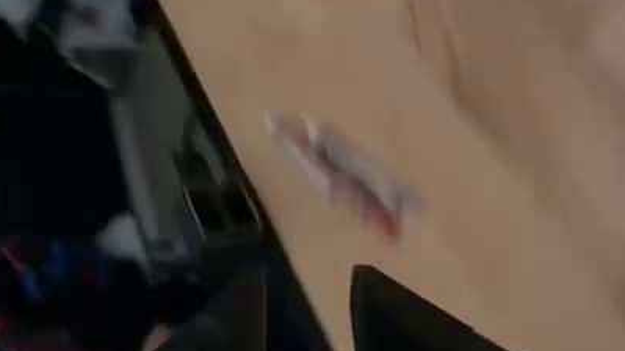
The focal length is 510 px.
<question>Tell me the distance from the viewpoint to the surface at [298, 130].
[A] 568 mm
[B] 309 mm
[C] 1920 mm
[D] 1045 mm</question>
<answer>[B] 309 mm</answer>
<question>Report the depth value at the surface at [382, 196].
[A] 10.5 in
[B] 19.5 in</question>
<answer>[A] 10.5 in</answer>
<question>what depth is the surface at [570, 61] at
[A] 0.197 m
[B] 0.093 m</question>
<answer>[A] 0.197 m</answer>
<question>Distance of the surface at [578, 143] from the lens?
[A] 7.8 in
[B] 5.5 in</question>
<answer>[A] 7.8 in</answer>
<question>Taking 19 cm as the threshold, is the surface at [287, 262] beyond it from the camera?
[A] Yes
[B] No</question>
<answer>[A] Yes</answer>
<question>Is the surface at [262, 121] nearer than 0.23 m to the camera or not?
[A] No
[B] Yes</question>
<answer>[A] No</answer>
